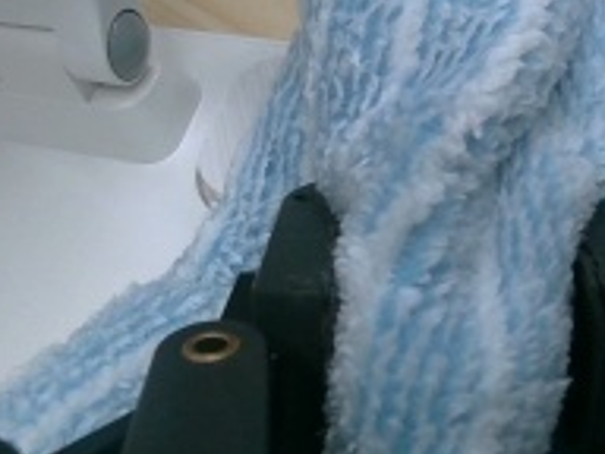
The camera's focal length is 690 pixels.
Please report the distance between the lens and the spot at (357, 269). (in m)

0.073 meters

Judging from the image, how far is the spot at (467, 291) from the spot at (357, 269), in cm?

1.2 centimeters

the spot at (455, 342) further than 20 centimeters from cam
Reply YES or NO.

NO

